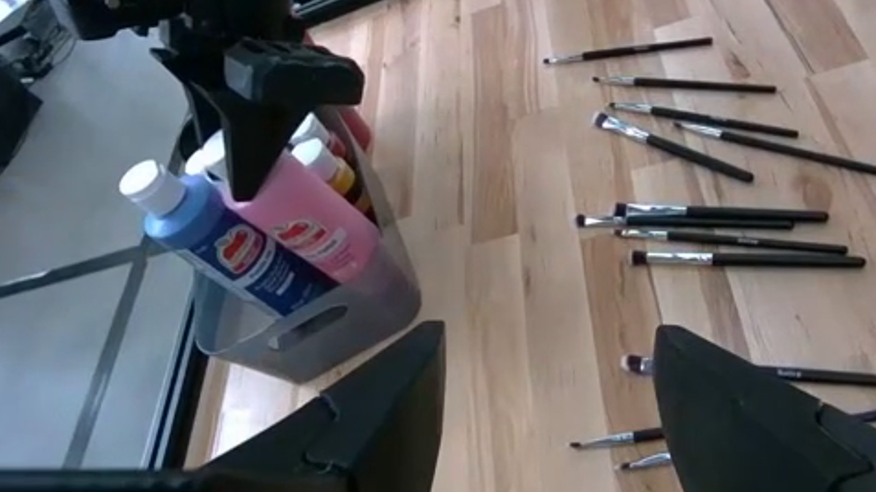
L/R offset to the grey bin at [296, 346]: Left by 14.3 centimeters
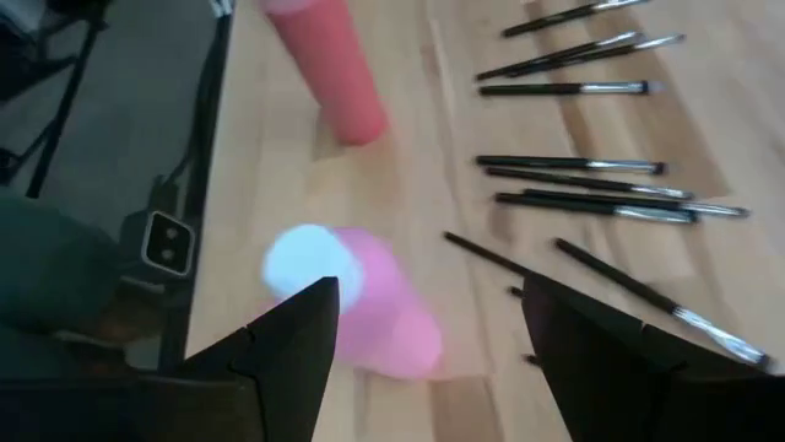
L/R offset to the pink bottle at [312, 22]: Left by 6.5 centimeters
